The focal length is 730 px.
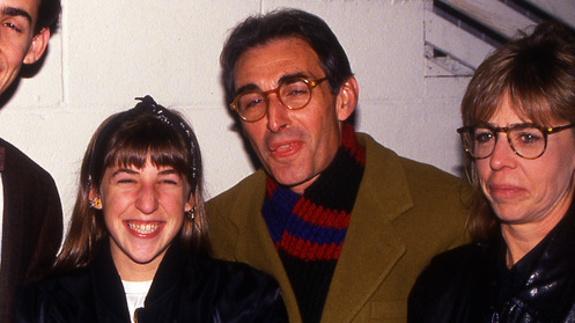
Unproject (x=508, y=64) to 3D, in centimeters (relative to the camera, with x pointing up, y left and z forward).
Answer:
(28, -63, 215)

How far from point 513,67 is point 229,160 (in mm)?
1420

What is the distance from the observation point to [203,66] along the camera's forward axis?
121 inches

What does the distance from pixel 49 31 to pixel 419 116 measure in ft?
5.80

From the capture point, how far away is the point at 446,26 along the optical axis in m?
3.53

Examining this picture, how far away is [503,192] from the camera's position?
2.12 m

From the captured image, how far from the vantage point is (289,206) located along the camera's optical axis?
2707 millimetres

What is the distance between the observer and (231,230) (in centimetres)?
284

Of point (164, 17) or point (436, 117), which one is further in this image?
point (436, 117)

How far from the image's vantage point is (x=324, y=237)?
8.62 feet

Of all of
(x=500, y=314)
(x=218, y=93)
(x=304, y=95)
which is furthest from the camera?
(x=218, y=93)

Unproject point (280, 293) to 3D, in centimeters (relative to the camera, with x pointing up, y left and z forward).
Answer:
(-44, 2, 245)

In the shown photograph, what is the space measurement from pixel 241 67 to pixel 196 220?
59 cm

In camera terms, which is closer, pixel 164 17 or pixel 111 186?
pixel 111 186

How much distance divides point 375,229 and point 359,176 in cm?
26

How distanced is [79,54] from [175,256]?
1.01 m

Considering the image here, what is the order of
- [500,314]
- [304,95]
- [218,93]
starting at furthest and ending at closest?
1. [218,93]
2. [304,95]
3. [500,314]

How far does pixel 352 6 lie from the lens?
332 centimetres

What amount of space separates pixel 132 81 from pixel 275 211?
31.5 inches

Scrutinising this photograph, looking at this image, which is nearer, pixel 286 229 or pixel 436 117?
pixel 286 229

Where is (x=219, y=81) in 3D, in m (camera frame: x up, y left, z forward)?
(0.34, 0.29, 3.12)

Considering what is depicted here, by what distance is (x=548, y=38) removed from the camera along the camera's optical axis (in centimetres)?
218

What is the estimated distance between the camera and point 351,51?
11.0ft
